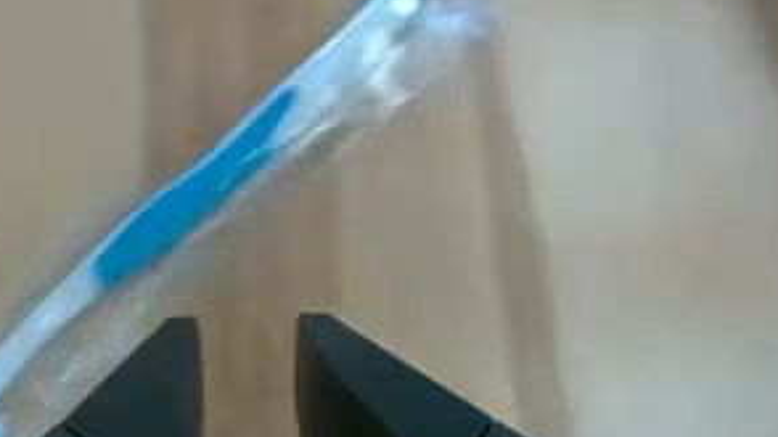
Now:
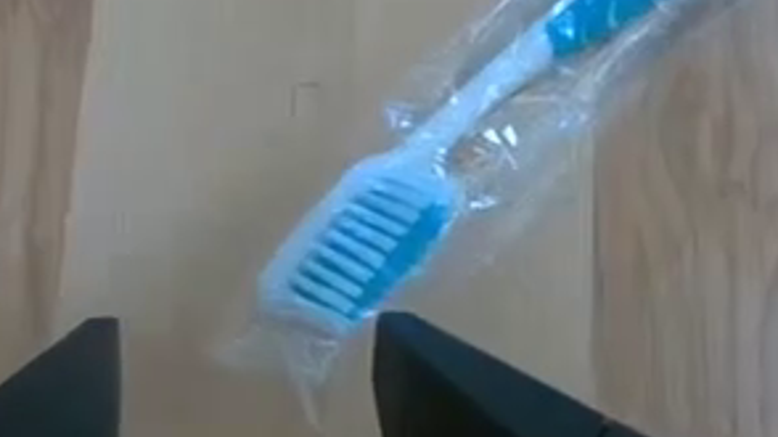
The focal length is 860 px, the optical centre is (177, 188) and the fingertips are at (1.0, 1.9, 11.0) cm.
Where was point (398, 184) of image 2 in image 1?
out of view
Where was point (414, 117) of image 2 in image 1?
out of view
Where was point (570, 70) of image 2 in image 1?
[119, 296]
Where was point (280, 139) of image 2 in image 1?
out of view
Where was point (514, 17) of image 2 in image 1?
[70, 252]
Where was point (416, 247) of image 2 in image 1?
out of view
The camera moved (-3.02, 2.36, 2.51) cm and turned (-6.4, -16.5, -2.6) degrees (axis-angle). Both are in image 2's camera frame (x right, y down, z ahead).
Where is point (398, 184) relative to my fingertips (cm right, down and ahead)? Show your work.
Match in image 1: out of view, so can't triangulate
Estimated depth ≈ 13.5 cm
Right of the camera = (x - centre x) * depth / focal length = (398 - 177) * 13.5 / 860 = 3.5 cm
Down from the camera = (y - centre y) * depth / focal length = (184 - 188) * 13.5 / 860 = -0.1 cm
From the fingertips = (right, down, depth) - fingertips = (3.5, -0.1, 13.5) - (1.0, 1.9, 11.0) = (2.5, -2.0, 2.5) cm
Between the fingers? no
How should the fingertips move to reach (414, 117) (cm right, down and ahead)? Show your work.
Match in image 1: out of view, so can't triangulate
Estimated depth ≈ 14.5 cm
Right of the camera = (x - centre x) * depth / focal length = (414 - 177) * 14.5 / 860 = 4.0 cm
Down from the camera = (y - centre y) * depth / focal length = (117 - 188) * 14.5 / 860 = -1.2 cm
From the fingertips = (right, down, depth) - fingertips = (4.0, -1.2, 14.5) - (1.0, 1.9, 11.0) = (3.0, -3.1, 3.5) cm
Between the fingers? no
